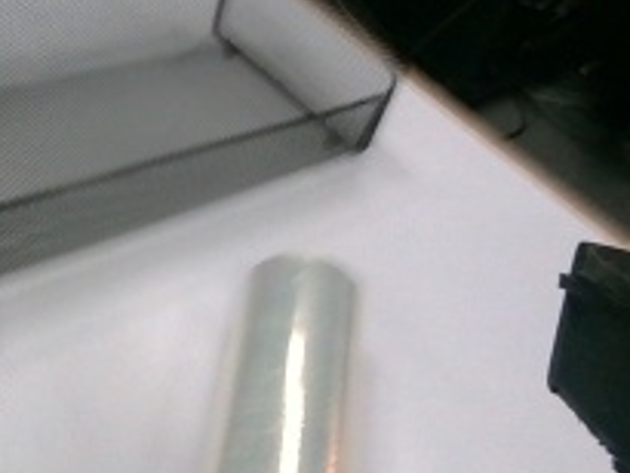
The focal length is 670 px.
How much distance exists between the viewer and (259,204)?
41.1 centimetres

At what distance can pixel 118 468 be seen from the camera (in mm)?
270

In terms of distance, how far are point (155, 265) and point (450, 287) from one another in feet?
0.577

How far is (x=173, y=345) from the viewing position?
32.0 centimetres

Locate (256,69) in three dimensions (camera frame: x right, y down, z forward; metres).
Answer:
(-0.046, -0.127, 0.507)

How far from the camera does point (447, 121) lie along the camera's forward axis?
0.545 metres

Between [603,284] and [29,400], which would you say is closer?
[603,284]

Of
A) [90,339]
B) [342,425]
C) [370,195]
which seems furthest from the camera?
[370,195]

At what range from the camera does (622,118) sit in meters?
2.055

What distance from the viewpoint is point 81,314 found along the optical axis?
31.5 centimetres

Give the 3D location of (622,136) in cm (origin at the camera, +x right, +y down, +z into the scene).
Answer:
(82.1, -27.2, 198.4)

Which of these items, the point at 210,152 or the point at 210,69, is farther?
the point at 210,69

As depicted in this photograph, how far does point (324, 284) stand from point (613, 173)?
171.2 centimetres

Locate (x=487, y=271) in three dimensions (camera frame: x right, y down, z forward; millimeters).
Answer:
(103, 22, 434)

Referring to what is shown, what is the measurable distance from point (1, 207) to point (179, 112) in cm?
19.8

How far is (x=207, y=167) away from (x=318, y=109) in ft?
0.487

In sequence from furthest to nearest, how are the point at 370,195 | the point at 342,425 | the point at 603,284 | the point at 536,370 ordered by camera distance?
the point at 370,195, the point at 536,370, the point at 342,425, the point at 603,284

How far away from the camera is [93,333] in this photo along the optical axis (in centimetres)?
31.0

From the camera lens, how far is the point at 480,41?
1.683 m

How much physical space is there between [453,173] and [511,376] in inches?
6.62

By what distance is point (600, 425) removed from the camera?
0.092 metres

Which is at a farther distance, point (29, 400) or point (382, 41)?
point (382, 41)
